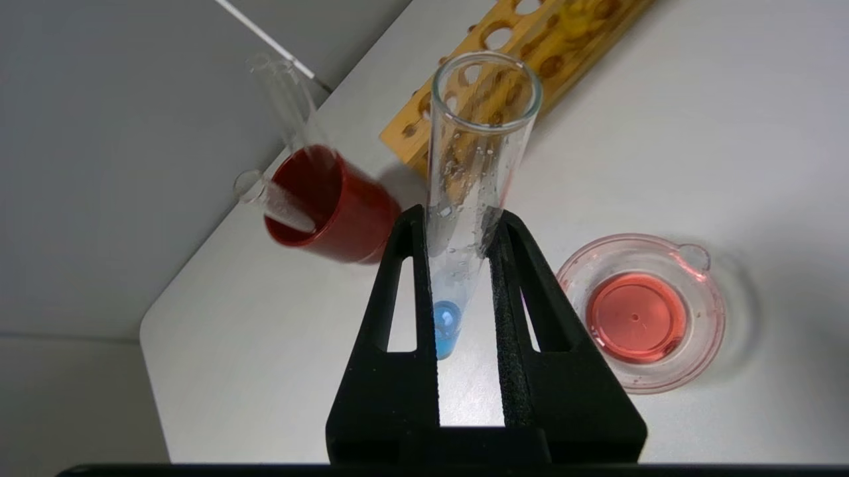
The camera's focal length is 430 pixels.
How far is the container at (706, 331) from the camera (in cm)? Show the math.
Actual size ≈ 9.2 cm
Edge pixels: (617, 234), (704, 372)
Size in pixels = √((704 − 617)² + (372 − 234)²) = 163 px
Distance = focal length × actual size ÷ size in pixels = 430 × 9.2 ÷ 163 = 24.3 cm
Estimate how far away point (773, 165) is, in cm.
25.5
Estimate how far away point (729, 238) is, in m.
0.256
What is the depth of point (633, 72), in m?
0.313
